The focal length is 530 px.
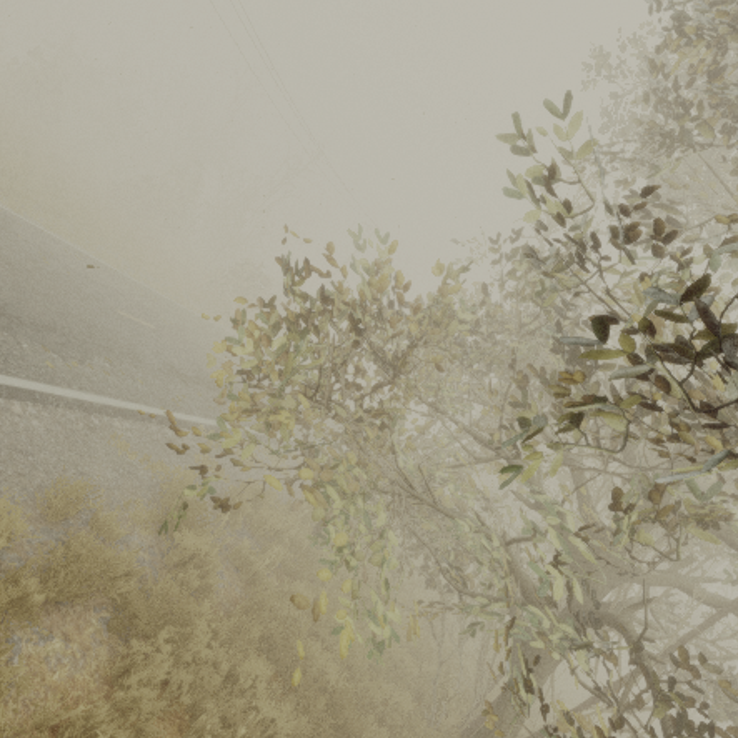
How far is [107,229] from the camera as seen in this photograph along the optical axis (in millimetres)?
19091

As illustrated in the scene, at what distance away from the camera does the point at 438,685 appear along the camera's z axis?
10.3m

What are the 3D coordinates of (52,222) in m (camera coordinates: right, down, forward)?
(-9.52, -4.48, 15.49)

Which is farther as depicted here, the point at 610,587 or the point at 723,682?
the point at 610,587

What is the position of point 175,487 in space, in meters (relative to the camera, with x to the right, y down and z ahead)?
(-2.94, 1.72, 8.35)

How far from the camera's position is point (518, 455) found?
6.23 meters

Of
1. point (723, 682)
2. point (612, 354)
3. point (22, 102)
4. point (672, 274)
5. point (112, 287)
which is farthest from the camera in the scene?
point (22, 102)

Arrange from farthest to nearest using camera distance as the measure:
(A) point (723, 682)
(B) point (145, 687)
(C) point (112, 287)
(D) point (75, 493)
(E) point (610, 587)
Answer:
1. (C) point (112, 287)
2. (E) point (610, 587)
3. (D) point (75, 493)
4. (B) point (145, 687)
5. (A) point (723, 682)

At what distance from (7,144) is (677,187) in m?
23.6

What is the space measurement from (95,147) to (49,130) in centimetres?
987

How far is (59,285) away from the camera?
11.1m

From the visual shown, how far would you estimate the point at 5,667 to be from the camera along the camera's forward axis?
4.30 m

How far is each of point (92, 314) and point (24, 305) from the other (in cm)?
232

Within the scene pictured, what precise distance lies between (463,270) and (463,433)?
6.05 m

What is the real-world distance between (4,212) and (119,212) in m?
14.8

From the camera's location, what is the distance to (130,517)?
7.35 metres

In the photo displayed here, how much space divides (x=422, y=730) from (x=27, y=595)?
20.4ft

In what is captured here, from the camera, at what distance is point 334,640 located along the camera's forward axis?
29.4ft

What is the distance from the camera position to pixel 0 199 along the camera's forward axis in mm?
13226

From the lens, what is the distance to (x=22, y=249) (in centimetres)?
1111

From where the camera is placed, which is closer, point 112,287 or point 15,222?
point 15,222

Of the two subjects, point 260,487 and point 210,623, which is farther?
point 260,487

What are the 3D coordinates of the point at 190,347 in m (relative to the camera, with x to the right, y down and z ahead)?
(-5.29, -0.75, 15.77)
